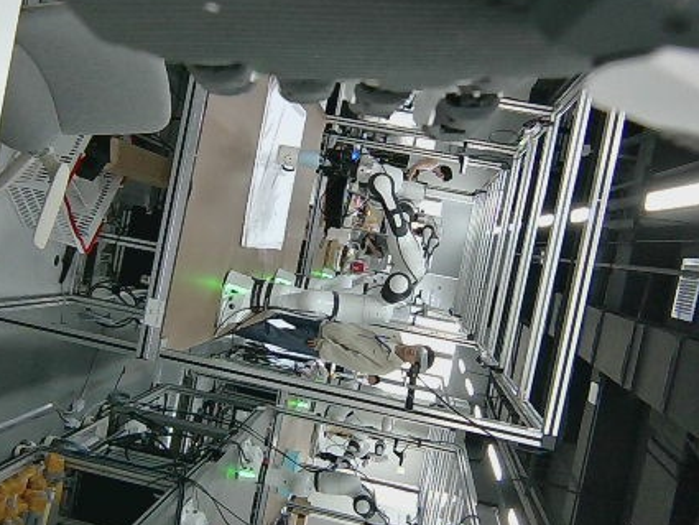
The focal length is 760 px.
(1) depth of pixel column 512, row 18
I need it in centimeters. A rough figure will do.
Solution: 11 cm.
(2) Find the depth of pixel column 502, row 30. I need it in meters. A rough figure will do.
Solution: 0.11 m.
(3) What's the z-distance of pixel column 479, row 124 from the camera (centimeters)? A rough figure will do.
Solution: 19 cm.
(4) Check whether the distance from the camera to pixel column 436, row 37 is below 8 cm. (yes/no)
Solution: No.
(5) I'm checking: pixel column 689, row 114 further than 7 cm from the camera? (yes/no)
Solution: Yes.
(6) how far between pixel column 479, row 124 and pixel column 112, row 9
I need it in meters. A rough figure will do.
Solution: 0.10 m.
